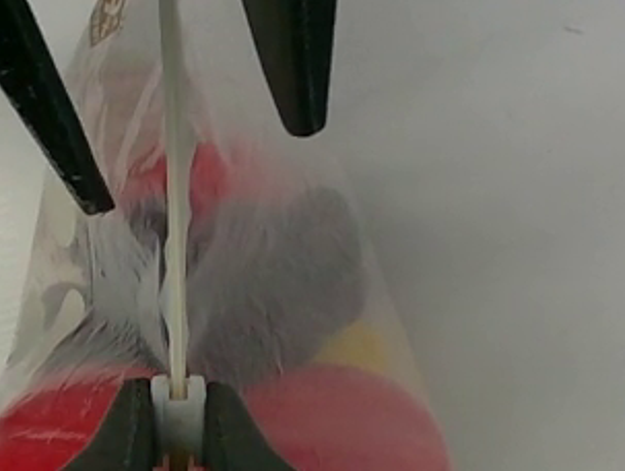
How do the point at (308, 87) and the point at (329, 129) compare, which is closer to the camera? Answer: The point at (308, 87).
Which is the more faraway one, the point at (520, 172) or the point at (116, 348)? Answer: The point at (520, 172).
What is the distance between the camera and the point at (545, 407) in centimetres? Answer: 38.4 cm.
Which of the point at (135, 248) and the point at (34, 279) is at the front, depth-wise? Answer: The point at (135, 248).
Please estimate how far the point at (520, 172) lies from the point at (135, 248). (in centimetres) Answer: 24.8 cm.
